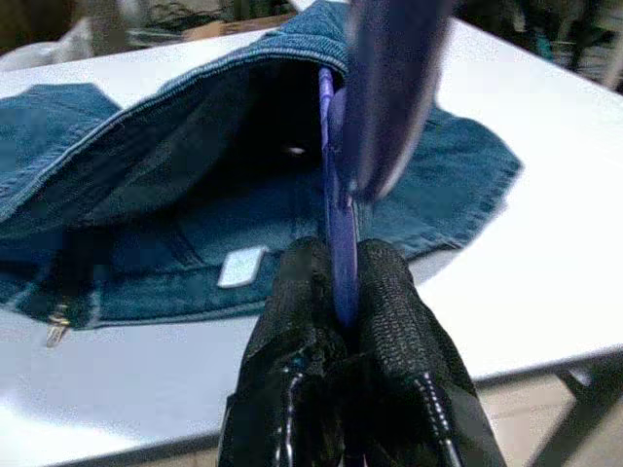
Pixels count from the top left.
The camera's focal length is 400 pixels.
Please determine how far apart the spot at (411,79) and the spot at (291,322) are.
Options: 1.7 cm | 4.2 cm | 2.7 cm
4.2 cm
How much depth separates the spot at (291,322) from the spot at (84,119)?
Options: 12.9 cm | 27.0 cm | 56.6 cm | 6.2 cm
27.0 cm
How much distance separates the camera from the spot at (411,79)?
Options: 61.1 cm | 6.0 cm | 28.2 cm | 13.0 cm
6.0 cm
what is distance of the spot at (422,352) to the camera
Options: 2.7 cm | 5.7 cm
5.7 cm
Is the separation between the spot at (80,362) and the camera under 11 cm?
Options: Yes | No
No
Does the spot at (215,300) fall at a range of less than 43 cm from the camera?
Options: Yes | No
Yes
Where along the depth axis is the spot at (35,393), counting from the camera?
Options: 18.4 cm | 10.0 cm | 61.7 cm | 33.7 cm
18.4 cm
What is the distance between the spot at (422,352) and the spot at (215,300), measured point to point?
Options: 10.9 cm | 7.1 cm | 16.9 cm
16.9 cm
